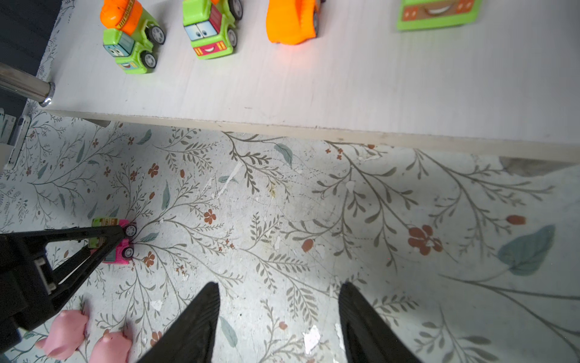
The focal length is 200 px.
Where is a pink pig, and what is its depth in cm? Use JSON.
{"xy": [59, 345], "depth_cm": 21.6}
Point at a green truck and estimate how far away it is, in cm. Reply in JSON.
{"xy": [210, 17], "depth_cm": 12.4}
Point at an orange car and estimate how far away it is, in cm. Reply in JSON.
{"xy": [293, 15], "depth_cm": 10.8}
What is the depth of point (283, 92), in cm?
12.3
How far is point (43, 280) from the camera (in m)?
0.154
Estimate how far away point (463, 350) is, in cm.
11.8
